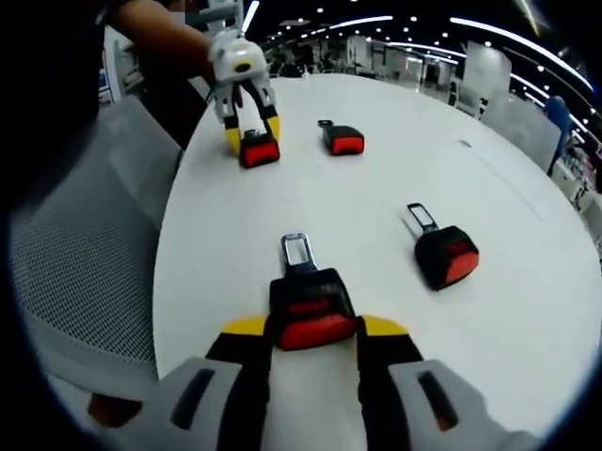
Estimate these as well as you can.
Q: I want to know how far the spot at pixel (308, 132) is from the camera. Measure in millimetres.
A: From the lens, the spot at pixel (308, 132) is about 329 mm away.
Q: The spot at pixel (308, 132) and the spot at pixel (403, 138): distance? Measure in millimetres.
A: Measured point to point, the spot at pixel (308, 132) and the spot at pixel (403, 138) are 183 mm apart.
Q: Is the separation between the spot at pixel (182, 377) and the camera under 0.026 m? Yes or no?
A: no
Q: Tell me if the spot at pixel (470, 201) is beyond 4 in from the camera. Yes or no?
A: yes
